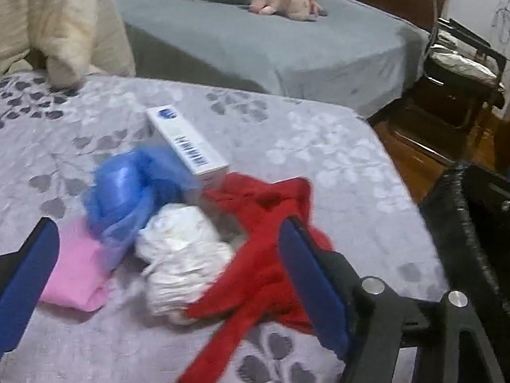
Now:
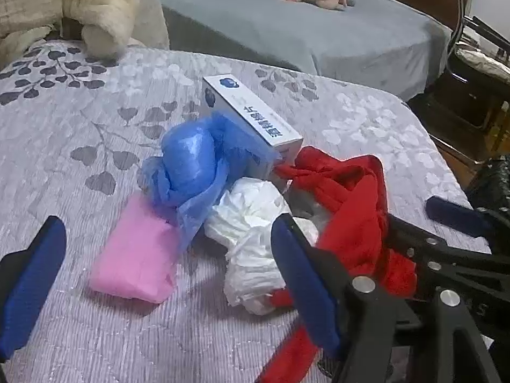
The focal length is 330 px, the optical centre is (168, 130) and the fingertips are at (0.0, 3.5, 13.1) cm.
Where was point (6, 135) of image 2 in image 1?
out of view
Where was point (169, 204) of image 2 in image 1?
[100, 228]
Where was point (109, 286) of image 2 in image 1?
[53, 297]
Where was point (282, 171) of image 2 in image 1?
[209, 196]
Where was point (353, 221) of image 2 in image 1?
[266, 243]
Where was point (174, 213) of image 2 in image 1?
[101, 236]
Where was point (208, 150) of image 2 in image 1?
[132, 181]
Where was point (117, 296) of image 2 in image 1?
[59, 305]
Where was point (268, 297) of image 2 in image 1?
[184, 309]
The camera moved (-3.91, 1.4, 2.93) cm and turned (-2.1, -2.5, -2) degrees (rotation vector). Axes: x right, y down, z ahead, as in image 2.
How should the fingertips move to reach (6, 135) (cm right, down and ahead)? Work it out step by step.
Match in image 1: out of view, so can't triangulate
Depth by eye ~ 28.4 cm
Right of the camera ~ -15.2 cm
Down from the camera ~ 0.5 cm
Offset = (right, down, depth) - fingertips = (-15.2, 0.5, 28.4) - (0.0, 3.5, 13.1) = (-15.2, -3.0, 15.3) cm
If I closed now, would that point be between the fingertips? no
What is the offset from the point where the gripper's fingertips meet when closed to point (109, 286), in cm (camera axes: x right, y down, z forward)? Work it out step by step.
Match in image 1: (53, 297)
Lens distortion: too large to triangulate
Depth by eye ~ 15.5 cm
Right of the camera ~ -3.0 cm
Down from the camera ~ 8.1 cm
Offset = (right, down, depth) - fingertips = (-3.0, 8.1, 15.5) - (0.0, 3.5, 13.1) = (-3.0, 4.6, 2.4) cm
If I closed now, would that point be between the fingertips? no
